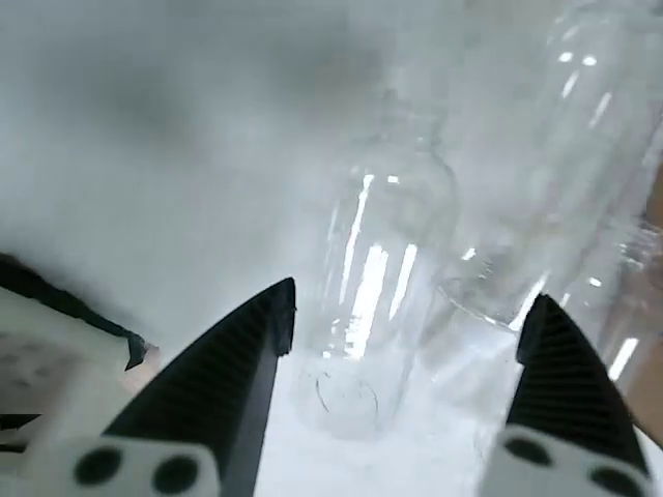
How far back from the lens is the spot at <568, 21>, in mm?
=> 157 mm
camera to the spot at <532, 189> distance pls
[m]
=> 0.178 m
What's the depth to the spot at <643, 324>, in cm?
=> 20.3 cm
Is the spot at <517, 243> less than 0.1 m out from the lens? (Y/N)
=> N
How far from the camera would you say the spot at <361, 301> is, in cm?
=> 19.1 cm
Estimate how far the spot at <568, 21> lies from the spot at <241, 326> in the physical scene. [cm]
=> 14.5 cm
